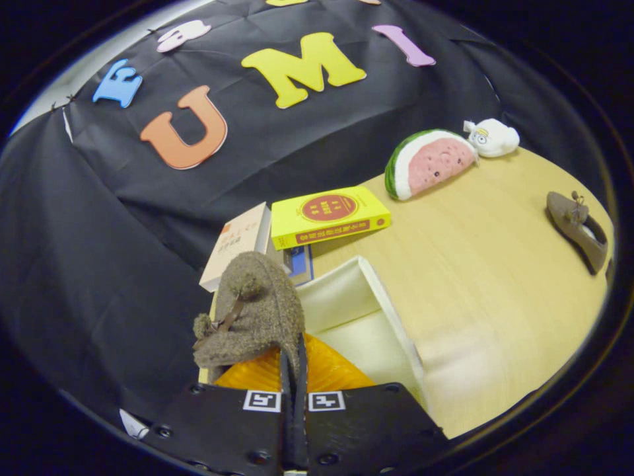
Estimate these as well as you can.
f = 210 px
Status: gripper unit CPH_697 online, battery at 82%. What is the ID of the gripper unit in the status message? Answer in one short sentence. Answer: The gripper unit's ID is CPH_697.
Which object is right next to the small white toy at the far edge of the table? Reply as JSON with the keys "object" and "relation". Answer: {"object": "watermelon slice", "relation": "next to the small white toy"}
distance camera the surface at column 415, row 205 Answer: around 49.1 cm
Along the viewing direction, how far away is the surface at column 205, row 116? Answer: around 55.1 cm
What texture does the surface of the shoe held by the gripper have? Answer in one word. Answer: Fuzzy
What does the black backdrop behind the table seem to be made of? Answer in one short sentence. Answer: The black backdrop seems to be made of fabric.
Could you estimate how far the surface at column 448, row 264 is from the camera? Answer: around 32.6 cm
Could you estimate how far the open cream box located at column 362, row 317 is from the camera? Answer: around 32.0 cm
